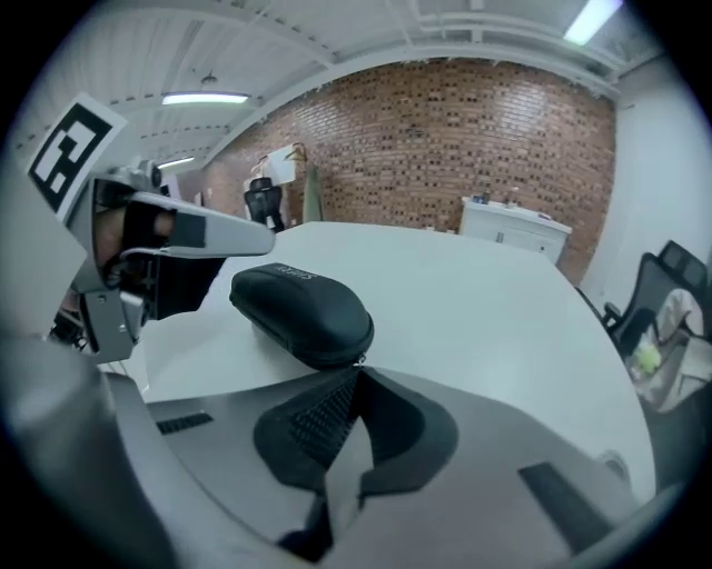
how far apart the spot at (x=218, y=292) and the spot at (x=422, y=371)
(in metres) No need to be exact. 0.3 meters
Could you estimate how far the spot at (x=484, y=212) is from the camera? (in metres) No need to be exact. 1.1 meters
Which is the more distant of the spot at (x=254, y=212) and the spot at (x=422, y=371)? the spot at (x=254, y=212)
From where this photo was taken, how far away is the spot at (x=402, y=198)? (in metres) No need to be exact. 1.8 meters
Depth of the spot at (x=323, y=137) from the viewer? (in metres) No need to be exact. 1.8 meters
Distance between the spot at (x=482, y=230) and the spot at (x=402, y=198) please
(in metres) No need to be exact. 1.0 meters
